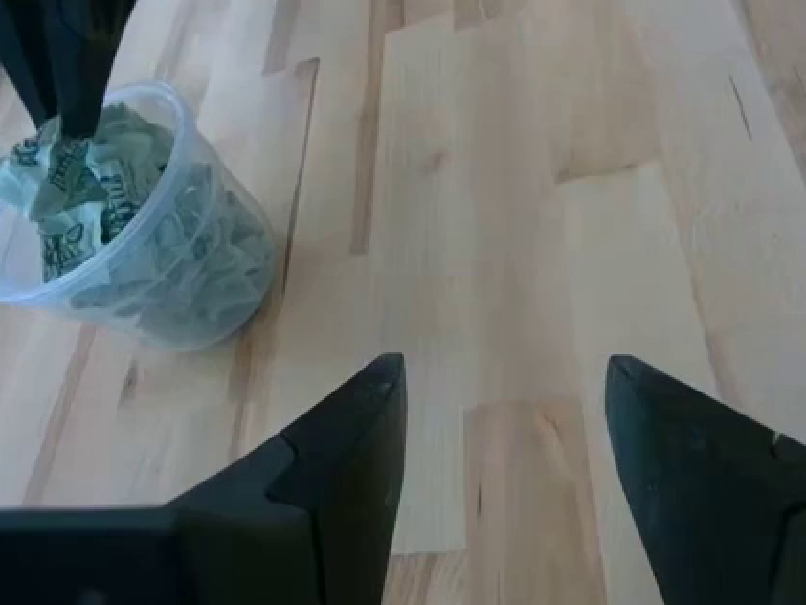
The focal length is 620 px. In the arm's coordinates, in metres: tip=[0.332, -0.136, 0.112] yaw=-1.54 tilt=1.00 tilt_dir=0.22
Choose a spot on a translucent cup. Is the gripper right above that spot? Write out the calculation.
Translucent cup: at (171, 286)
Spot straight below the gripper: (586, 527)
Gap right in the picture ≈ -0.143 m
Gap up in the picture ≈ 0.089 m
Picture right, in the arm's axes = (cos(yaw), sin(yaw)) = (cos(-1.54), sin(-1.54)) = (0.031, -1.000)
Picture up, in the arm's axes = (-sin(yaw), cos(yaw)) = (1.000, 0.031)
Move = gap right × picture right + gap up × picture up = -0.143 × (0.031, -1.000) + 0.089 × (1.000, 0.031) = (0.085, 0.146) m
Target = tip + move = (0.332, -0.136) + (0.085, 0.146) = (0.417, 0.010) m
Distance to move = √(0.085² + 0.146²) = 0.169 m
Lined up (within 0.02 m)? 0.169 ≥ 0.02, so no
